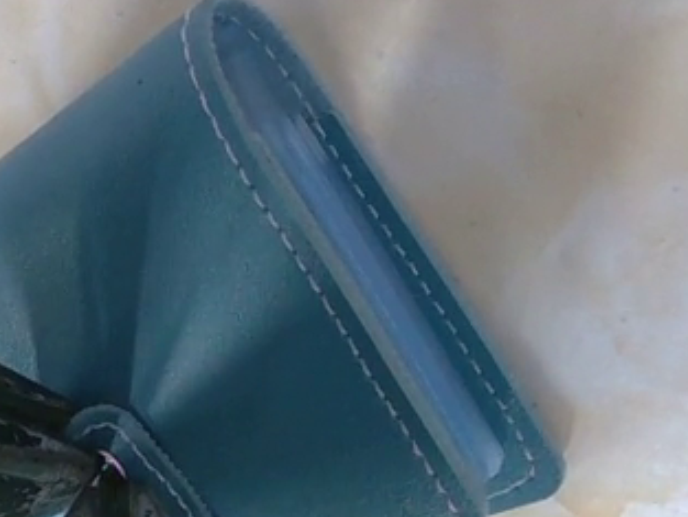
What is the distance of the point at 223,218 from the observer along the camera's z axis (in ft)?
0.391

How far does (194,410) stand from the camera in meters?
0.130

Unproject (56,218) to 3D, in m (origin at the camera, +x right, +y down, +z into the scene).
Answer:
(-0.040, -0.006, 0.128)

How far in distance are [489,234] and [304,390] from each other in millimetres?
30

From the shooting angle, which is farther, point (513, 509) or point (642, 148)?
point (513, 509)

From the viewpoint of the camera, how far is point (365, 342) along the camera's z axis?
11.8cm

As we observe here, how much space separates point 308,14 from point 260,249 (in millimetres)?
29

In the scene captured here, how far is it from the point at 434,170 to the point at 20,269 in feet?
0.194

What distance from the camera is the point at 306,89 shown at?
0.403 ft

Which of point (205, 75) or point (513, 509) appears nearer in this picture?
point (205, 75)

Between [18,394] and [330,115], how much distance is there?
0.054 m

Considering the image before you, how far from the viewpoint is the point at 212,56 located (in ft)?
0.371

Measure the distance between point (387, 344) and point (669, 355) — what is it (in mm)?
34

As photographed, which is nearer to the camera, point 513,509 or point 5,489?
point 5,489

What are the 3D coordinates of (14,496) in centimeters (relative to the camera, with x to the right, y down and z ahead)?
(-4.3, 3.1, 11.8)

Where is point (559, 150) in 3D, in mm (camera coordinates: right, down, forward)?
(24, -12, 119)

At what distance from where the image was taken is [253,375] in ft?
0.409

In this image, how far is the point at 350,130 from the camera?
0.124 meters

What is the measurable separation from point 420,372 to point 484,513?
0.019 metres

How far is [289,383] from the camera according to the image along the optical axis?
12.3 cm

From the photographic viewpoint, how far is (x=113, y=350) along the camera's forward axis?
13.1cm
